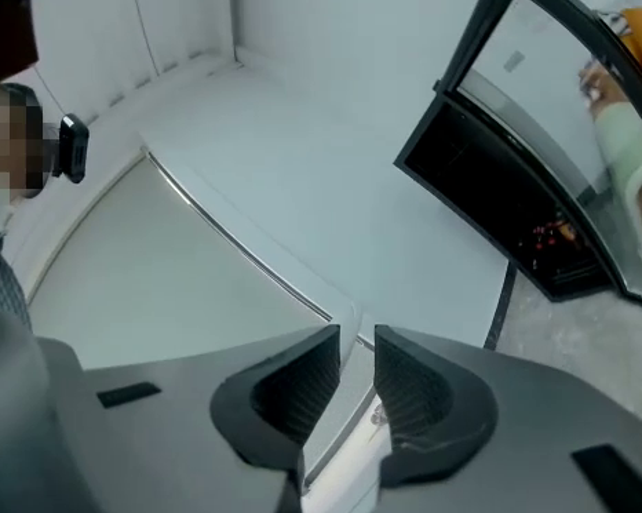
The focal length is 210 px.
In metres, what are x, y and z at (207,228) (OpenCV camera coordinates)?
(-0.582, -0.132, 1.017)

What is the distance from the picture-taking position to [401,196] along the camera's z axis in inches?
40.40

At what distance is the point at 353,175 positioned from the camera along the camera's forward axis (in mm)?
1036

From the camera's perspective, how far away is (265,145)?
41.39 inches

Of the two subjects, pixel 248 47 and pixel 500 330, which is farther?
pixel 248 47

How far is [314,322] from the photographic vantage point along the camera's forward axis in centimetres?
93.0

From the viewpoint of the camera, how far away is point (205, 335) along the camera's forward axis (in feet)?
2.892

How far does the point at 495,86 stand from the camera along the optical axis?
0.265m

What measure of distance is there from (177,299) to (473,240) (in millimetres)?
1561

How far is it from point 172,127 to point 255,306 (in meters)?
1.216

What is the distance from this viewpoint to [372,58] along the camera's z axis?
748 millimetres

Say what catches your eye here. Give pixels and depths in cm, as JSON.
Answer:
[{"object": "fridge", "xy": [491, 192], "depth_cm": 69.3}]

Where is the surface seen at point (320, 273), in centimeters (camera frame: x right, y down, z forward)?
(-0.4, 7.3, 88.5)

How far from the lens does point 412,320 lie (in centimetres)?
85.5

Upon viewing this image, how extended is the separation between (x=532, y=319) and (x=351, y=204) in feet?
3.549

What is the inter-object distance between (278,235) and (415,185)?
79.3 centimetres
